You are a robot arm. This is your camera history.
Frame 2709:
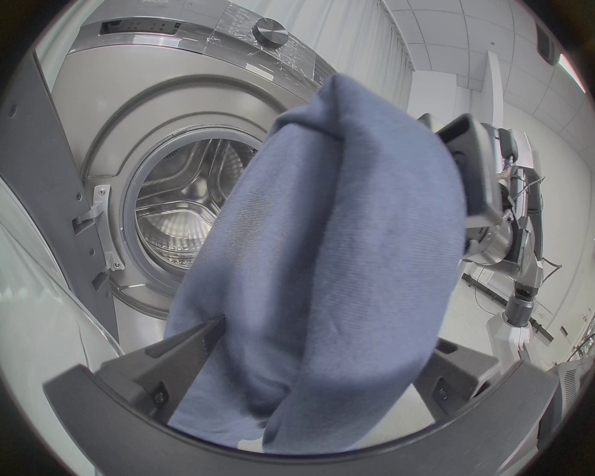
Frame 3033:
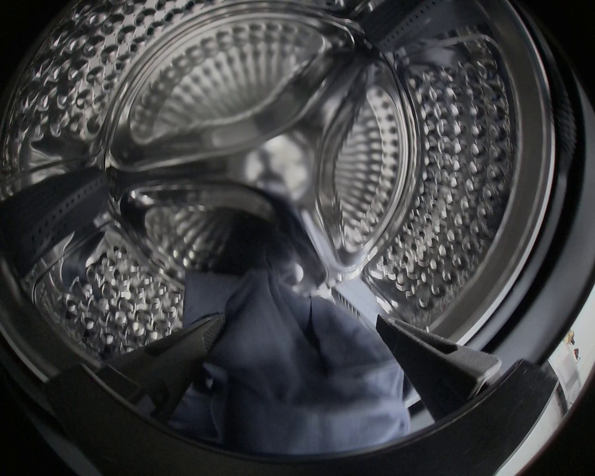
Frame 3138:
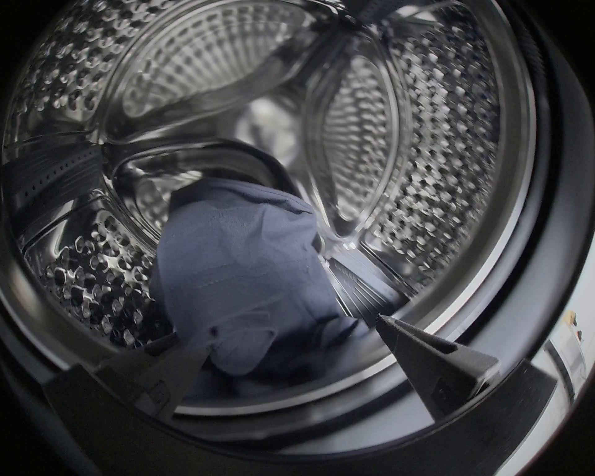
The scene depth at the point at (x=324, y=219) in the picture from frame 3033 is 9.8 inches.
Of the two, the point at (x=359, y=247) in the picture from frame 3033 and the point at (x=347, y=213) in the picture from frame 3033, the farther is the point at (x=359, y=247) in the picture from frame 3033.
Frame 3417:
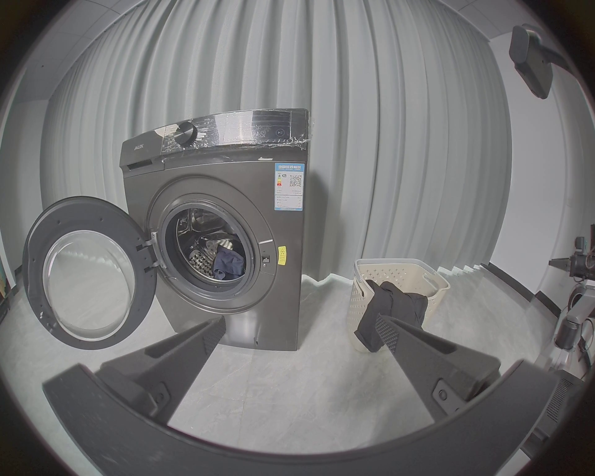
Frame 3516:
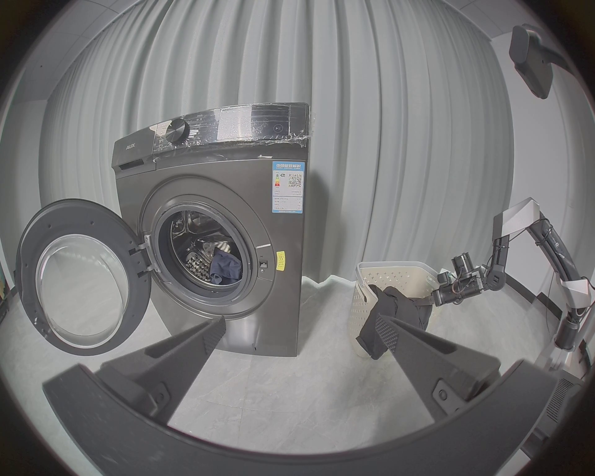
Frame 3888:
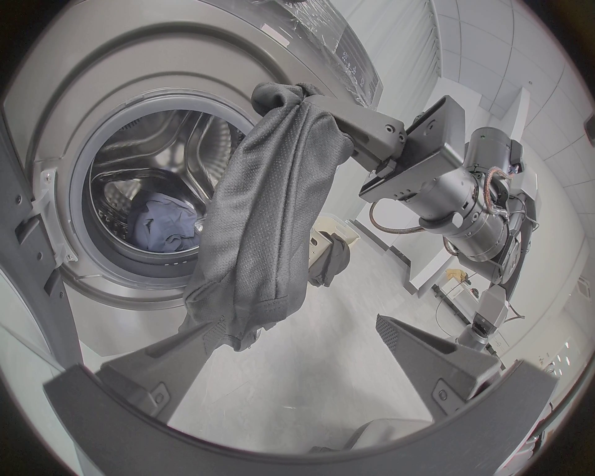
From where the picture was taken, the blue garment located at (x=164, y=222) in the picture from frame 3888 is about 11.4 inches away.
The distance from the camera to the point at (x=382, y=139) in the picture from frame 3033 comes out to 9.0 inches.
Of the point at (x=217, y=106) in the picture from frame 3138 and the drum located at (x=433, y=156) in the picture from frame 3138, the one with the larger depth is the drum located at (x=433, y=156) in the picture from frame 3138.
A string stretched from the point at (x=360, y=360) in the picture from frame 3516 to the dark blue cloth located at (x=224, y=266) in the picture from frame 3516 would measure 27.1 inches.
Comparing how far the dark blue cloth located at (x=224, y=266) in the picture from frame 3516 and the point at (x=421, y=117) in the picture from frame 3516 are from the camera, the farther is the point at (x=421, y=117) in the picture from frame 3516.
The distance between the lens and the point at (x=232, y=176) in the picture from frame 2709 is 20.5 inches.
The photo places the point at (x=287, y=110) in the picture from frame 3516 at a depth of 10.9 inches.
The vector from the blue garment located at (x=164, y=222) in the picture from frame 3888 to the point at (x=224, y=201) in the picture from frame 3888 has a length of 12.3 inches.
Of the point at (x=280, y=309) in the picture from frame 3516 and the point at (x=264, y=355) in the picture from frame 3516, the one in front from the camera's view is the point at (x=280, y=309) in the picture from frame 3516.
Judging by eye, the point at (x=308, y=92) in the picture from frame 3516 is 27.0 inches from the camera.
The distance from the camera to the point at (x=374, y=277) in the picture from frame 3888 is 55.5 inches.
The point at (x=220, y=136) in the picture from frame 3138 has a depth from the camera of 6.8 inches.
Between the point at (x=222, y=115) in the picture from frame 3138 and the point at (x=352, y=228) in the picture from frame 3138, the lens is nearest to the point at (x=222, y=115) in the picture from frame 3138.
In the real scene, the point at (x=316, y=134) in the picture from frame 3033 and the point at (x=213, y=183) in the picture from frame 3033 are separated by 5.7 inches, point to point.
